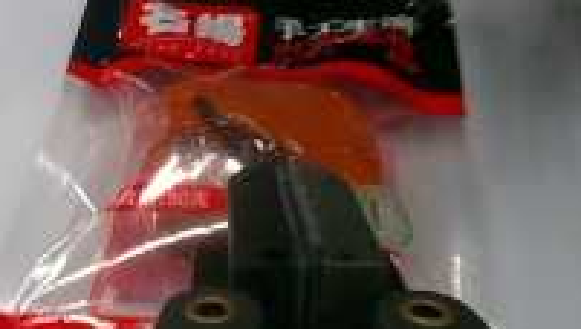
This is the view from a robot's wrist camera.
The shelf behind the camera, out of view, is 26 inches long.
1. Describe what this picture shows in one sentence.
A clear plastic food packet with a black and red top and orange-brown contents lies on a pale surface, partly hidden by the dark jaws of a gripper.
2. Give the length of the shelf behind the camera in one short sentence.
The shelf is 26 inches long.
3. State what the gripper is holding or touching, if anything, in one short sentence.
The jaws look closed in front of a plastic packet, but it isn't clear whether they are touching it.
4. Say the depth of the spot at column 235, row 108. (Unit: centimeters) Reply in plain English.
The camera is 15.9 cm from the spot at column 235, row 108.
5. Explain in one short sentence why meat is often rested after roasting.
Resting lets the juices settle back into the meat, so less runs out when it is cut.
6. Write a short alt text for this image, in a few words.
Gripper jaws over a snack packet
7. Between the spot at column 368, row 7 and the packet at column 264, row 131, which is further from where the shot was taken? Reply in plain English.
The spot at column 368, row 7 is further.
